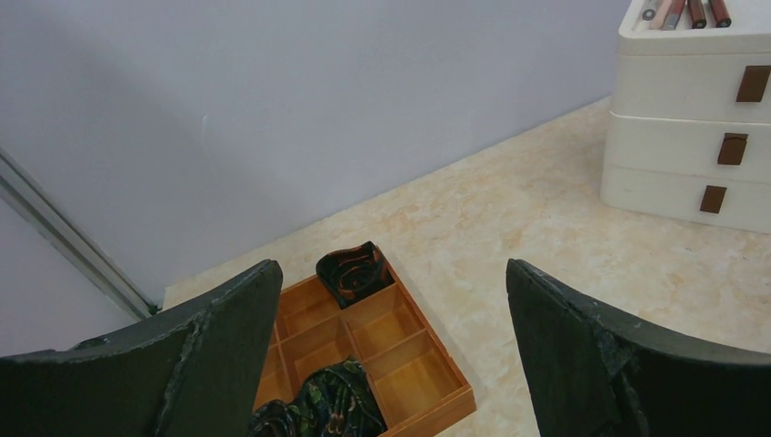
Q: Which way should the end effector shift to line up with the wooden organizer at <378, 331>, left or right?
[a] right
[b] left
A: b
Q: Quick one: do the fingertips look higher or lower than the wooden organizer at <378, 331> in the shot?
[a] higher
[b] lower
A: a
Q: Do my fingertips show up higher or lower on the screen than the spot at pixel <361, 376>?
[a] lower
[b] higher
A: b
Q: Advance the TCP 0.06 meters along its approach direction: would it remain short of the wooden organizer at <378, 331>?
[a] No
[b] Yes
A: b
